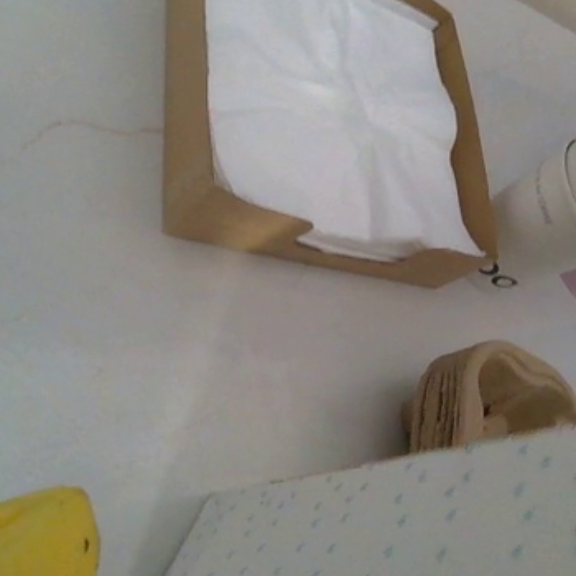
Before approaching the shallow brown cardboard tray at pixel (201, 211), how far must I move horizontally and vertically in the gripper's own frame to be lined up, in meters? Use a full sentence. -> It's 0.077 meters to the left and 0.038 meters down in the gripper's frame.
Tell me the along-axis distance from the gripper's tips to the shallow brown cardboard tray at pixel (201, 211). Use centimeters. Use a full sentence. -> The approach-axis offset between the TCP and the shallow brown cardboard tray at pixel (201, 211) is 23.4 centimeters.
